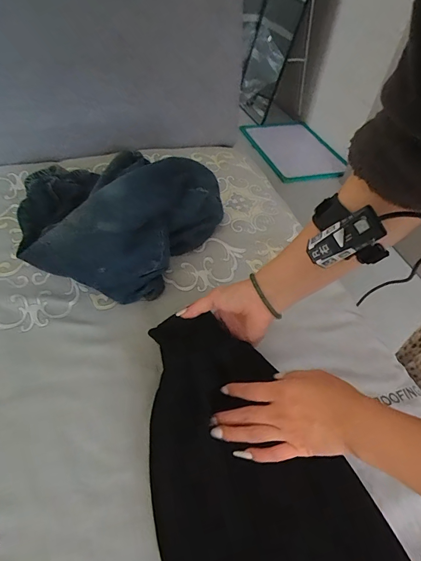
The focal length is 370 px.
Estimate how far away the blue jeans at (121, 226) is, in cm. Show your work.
Edge pixels: (17, 216), (223, 216)
Real span ~ 35.0 cm
Span in the image = 223 - 17 = 206 px
Depth = focal length * real span / span in the image = 370 * 35.0 / 206 = 62.9 cm
